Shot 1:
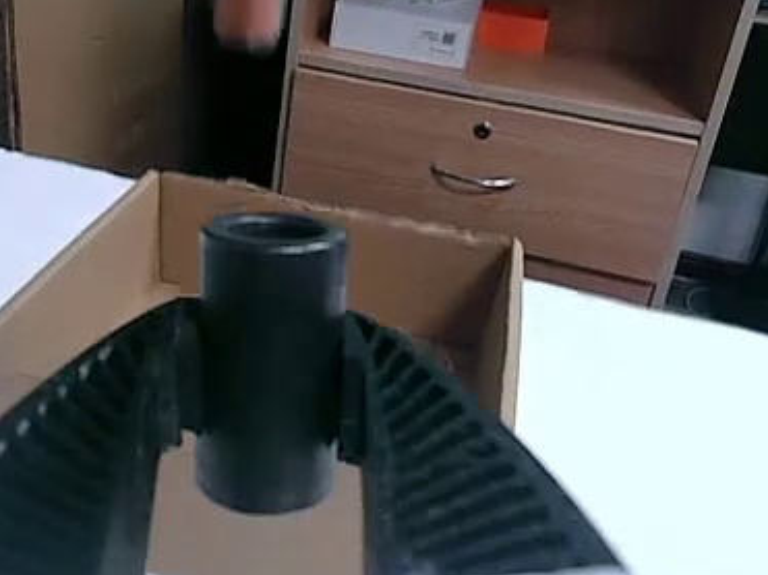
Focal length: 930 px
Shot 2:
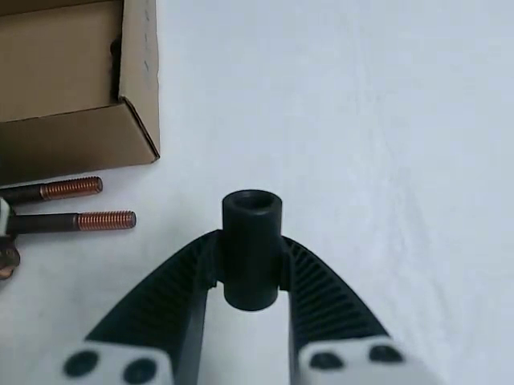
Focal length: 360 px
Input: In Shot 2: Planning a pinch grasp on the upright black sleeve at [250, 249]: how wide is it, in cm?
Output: The upright black sleeve at [250, 249] measures 2.2 cm across.
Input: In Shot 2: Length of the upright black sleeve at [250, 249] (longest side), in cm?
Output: The longest measurement of the upright black sleeve at [250, 249] is around 4.1 cm.
